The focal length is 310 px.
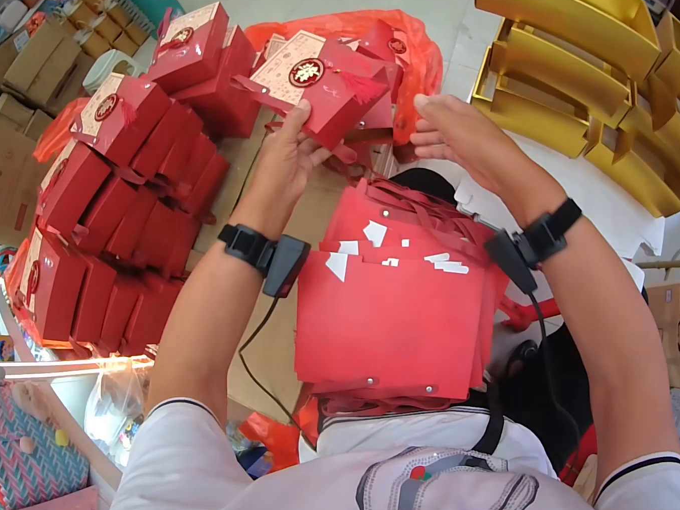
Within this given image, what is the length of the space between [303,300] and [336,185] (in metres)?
0.262

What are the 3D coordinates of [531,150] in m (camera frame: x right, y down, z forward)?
(0.262, -0.146, 0.349)

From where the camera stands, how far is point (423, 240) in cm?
37.3

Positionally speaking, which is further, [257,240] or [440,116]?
[257,240]

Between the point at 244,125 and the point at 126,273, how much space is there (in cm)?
40.5

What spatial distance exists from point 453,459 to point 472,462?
0.022m

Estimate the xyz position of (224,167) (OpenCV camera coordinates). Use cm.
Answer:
(-26.2, -19.8, 65.0)

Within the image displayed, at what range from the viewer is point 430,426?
30.3 centimetres

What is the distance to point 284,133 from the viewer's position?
0.346 metres

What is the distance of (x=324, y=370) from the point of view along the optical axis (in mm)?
377

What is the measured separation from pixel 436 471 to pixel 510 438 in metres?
0.123

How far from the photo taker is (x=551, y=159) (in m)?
0.340

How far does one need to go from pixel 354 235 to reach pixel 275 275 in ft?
0.389

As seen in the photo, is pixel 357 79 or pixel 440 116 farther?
pixel 357 79

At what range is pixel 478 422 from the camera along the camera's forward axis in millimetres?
294

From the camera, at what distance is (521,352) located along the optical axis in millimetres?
699

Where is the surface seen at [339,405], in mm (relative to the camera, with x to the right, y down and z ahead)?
(-2, 203, 384)

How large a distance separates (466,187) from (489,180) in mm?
101

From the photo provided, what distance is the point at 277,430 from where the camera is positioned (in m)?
0.642

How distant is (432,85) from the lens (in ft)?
2.317
